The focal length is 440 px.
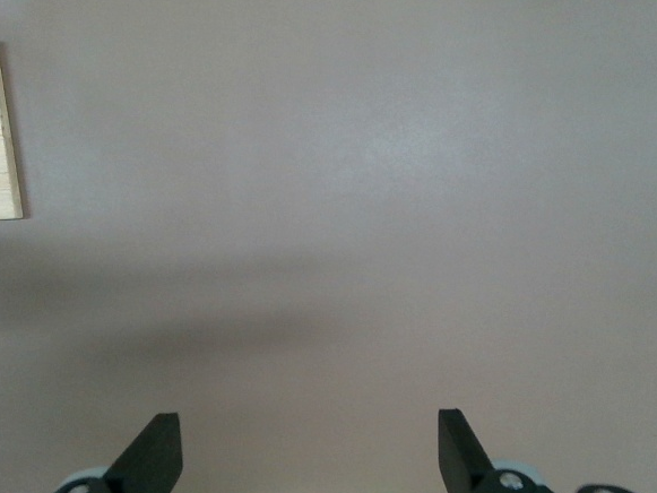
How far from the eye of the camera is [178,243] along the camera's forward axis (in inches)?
25.12

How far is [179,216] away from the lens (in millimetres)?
634

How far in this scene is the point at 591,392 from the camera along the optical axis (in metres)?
0.649

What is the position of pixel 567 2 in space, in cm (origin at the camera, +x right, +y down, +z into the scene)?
(32.7, -33.4, 59.3)

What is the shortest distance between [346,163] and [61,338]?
496mm

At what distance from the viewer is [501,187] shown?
621mm

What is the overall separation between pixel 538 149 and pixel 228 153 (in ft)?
1.440

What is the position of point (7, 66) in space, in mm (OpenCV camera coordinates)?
(-441, -248, 616)

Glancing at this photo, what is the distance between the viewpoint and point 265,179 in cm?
62.6

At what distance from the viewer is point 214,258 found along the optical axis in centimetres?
63.9

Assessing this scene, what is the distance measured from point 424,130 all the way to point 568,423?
0.498m

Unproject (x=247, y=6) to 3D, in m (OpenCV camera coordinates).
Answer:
(-0.110, -0.327, 0.602)

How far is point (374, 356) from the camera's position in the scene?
0.649 metres

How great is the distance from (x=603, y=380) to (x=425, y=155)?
0.438 m

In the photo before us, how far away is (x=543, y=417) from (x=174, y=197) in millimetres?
644

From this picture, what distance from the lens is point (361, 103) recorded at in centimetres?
61.3

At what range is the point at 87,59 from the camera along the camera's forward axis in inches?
24.15

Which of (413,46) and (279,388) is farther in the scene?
(279,388)

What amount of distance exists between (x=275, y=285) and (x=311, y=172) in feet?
0.562
